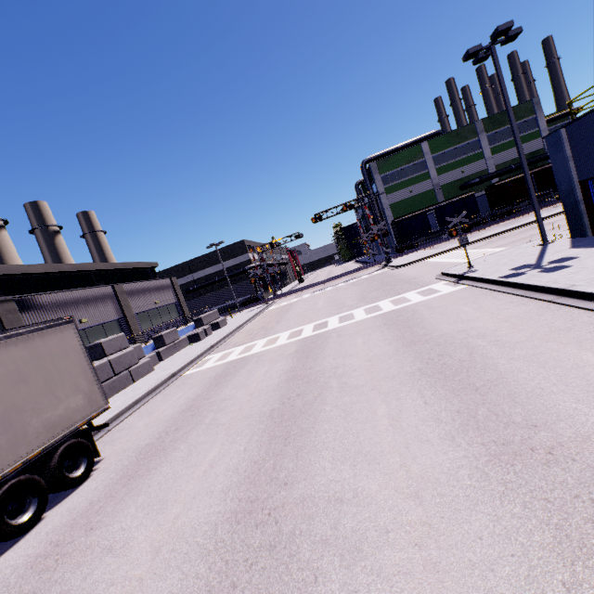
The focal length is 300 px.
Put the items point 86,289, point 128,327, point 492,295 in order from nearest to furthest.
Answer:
point 492,295, point 86,289, point 128,327

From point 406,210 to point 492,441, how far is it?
157 ft

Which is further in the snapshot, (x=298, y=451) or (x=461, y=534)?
(x=298, y=451)

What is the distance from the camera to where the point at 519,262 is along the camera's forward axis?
1306 cm

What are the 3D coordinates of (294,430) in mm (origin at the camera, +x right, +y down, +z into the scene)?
(-49, 2811, 6270)

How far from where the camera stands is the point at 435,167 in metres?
45.7

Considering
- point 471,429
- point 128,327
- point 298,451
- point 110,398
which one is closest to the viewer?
point 471,429

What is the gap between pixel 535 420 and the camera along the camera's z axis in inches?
167

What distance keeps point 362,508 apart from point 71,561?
4736 millimetres

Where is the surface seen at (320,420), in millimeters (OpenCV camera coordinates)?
(500, 2617, 6273)

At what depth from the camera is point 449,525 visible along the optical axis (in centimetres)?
322

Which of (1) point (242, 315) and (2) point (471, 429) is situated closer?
(2) point (471, 429)

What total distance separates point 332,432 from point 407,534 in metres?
2.46

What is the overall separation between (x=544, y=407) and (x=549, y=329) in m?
3.17

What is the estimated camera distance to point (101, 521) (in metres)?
5.47

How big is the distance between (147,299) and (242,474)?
2384cm

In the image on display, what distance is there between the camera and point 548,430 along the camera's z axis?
401 centimetres

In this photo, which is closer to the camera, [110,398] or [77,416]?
[77,416]

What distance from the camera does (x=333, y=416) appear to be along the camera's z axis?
247 inches

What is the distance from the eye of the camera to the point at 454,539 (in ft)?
10.1

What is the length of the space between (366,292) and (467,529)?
1876 cm

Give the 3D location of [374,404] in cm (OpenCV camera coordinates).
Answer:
(161, 223, 619)

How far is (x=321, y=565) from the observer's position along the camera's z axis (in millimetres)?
3275
